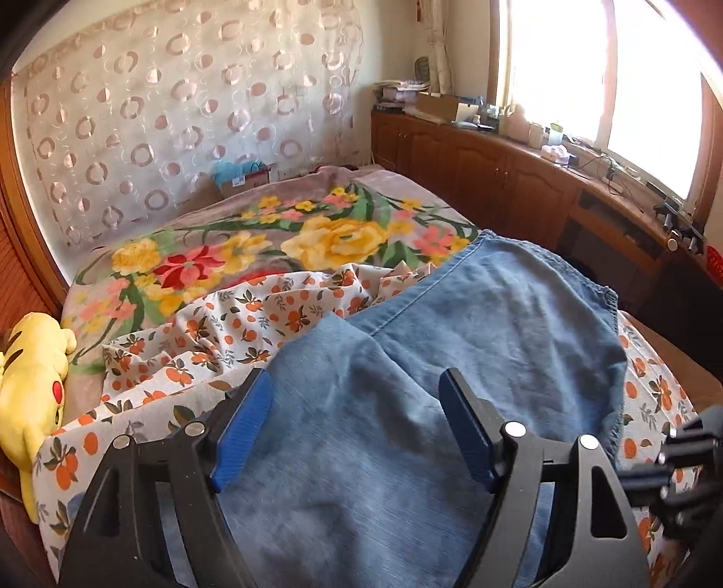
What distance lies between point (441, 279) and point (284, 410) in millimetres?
184

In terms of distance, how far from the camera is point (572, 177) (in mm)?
795

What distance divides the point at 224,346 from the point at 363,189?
0.82 metres

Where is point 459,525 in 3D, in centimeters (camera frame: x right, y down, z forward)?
(5.1, 10.8, 9.8)

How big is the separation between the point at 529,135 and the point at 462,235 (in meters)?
0.91

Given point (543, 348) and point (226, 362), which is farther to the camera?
point (226, 362)

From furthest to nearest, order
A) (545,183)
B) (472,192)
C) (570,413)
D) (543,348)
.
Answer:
(472,192), (545,183), (543,348), (570,413)

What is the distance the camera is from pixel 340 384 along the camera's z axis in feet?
0.53

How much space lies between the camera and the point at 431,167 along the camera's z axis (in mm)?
1490

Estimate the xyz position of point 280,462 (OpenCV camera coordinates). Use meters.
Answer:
(-0.040, 0.083, 0.128)

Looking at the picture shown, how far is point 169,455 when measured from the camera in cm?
5.7

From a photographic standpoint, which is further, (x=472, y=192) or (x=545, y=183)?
(x=472, y=192)

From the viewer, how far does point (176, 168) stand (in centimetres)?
123.6

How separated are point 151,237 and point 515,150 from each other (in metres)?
1.55

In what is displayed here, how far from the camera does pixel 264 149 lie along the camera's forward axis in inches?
58.20

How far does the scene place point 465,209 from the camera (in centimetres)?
141.8

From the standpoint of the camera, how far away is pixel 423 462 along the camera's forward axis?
0.423 ft

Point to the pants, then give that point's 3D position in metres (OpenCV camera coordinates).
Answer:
[407, 362], at (0.035, 0.039, 0.186)
